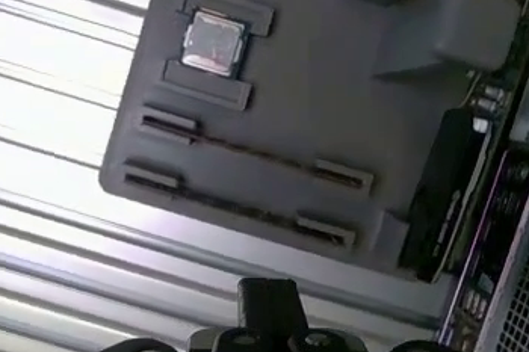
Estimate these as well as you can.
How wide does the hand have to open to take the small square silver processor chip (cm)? 3.4
